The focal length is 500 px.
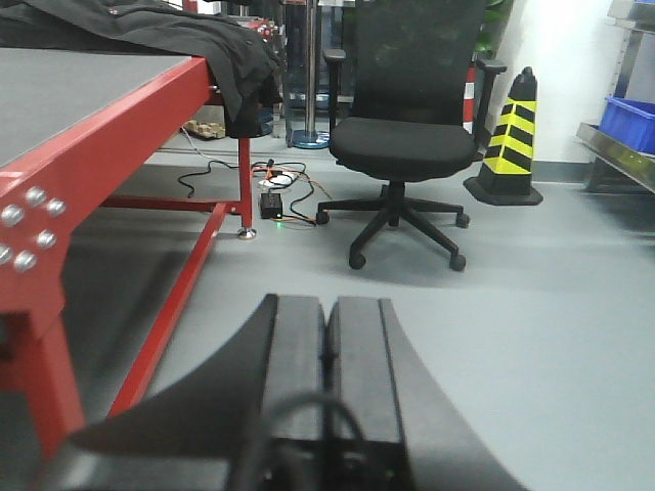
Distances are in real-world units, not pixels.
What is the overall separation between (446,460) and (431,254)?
2003mm

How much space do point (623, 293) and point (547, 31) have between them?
1.468 m

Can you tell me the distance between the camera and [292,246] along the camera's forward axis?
2048 mm

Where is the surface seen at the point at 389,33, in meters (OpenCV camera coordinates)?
(0.306, -0.773, 2.066)

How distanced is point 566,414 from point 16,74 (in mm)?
1468

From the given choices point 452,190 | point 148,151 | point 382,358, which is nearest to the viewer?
point 382,358

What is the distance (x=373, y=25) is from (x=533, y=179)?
132.9 centimetres

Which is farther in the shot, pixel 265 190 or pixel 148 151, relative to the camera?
pixel 265 190

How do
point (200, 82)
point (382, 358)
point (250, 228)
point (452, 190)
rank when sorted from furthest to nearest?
point (452, 190)
point (250, 228)
point (200, 82)
point (382, 358)

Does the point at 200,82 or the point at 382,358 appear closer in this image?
the point at 382,358

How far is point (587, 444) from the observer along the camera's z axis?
48.04 inches

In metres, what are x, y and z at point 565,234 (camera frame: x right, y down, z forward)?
(1.098, 0.054, 2.219)

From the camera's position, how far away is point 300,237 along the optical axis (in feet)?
6.953

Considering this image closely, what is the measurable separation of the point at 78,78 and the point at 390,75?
1.452m

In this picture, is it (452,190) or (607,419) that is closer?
(607,419)

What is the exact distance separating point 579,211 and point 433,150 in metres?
1.137

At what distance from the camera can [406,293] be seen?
1.778 meters

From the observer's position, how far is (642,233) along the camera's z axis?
227.7 centimetres

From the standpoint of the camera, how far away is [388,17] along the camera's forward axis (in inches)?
81.04

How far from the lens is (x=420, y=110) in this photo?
2.145m

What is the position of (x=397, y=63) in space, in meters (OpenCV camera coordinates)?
(0.343, -0.655, 2.088)

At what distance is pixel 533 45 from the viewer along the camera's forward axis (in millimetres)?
2649

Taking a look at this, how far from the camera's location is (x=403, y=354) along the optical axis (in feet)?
0.321
